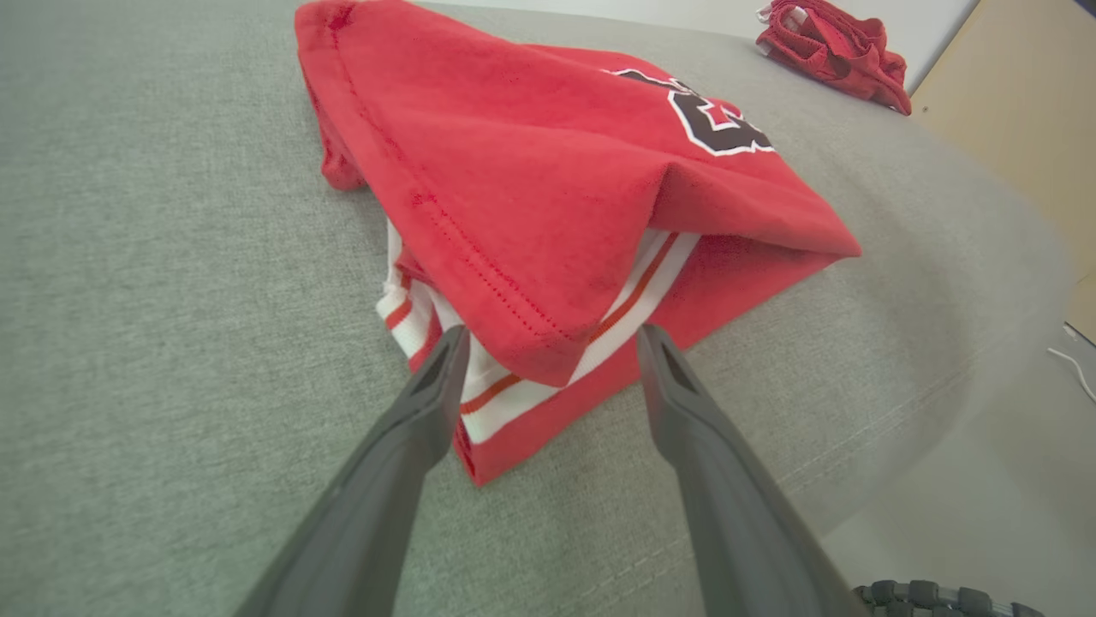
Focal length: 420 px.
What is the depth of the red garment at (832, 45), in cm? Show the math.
Actual size ≈ 15.0 cm
Edge pixels: (768, 23), (904, 71)
Size in pixels = √((904 - 768)² + (71 - 23)²) = 144 px
Depth = focal length · actual size / size in pixels = 420 · 15.0 / 144 = 43.8 cm
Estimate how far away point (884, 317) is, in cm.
20.6
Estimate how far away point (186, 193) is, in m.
0.14
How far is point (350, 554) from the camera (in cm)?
5.8
